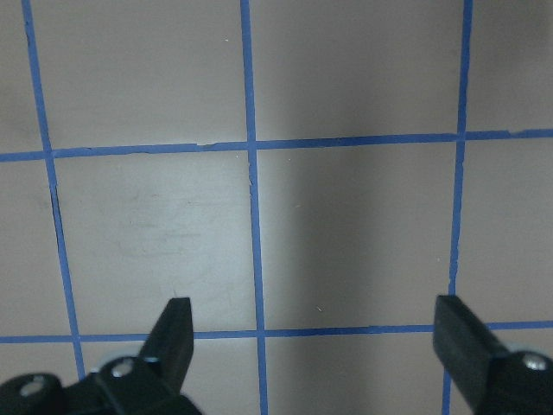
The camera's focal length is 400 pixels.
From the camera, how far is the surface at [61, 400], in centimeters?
Somewhere near 9.5 centimeters.
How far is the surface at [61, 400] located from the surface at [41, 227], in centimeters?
It comes to 46.6 centimeters.
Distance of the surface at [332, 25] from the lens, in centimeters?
43.9 centimeters or so.
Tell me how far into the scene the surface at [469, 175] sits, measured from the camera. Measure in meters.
About 0.470 meters from the camera.
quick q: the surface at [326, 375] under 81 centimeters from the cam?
Yep.
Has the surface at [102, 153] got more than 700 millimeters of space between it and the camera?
Nope.
